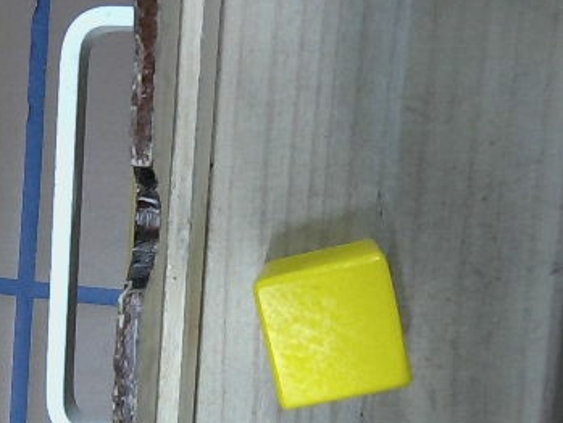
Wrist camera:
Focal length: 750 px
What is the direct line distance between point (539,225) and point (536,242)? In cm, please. 0.7 centimetres
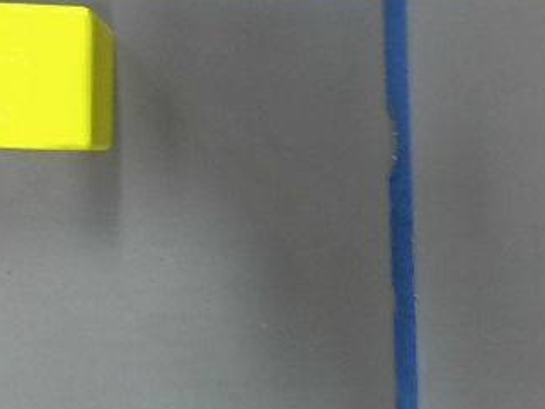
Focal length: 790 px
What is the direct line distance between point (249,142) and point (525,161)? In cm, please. 11.7 centimetres
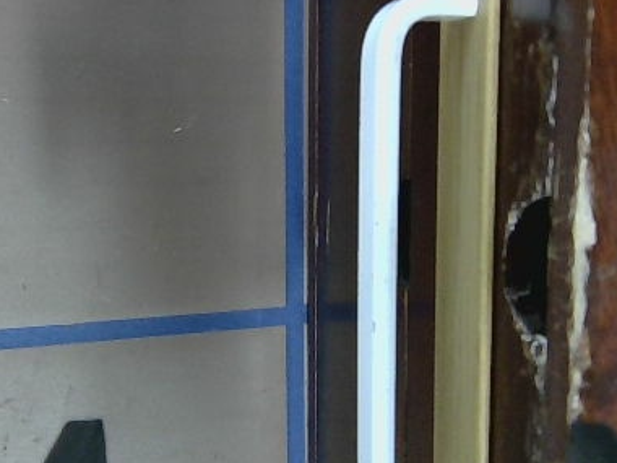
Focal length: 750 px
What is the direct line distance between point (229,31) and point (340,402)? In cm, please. 18.4 centimetres
